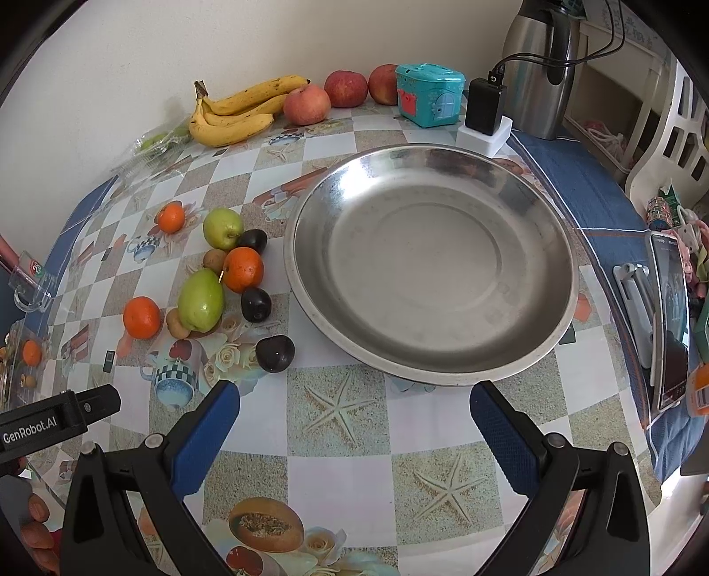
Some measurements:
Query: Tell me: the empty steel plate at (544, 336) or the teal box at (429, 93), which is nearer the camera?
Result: the empty steel plate
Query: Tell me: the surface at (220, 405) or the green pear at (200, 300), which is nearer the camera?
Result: the surface at (220, 405)
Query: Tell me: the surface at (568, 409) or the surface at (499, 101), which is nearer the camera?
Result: the surface at (568, 409)
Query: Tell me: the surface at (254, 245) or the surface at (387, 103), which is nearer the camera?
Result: the surface at (254, 245)
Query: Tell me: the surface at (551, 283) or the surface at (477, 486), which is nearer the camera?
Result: the surface at (477, 486)
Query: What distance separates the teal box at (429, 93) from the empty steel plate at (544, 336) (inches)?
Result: 12 inches
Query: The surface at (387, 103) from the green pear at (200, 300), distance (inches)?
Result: 16 inches
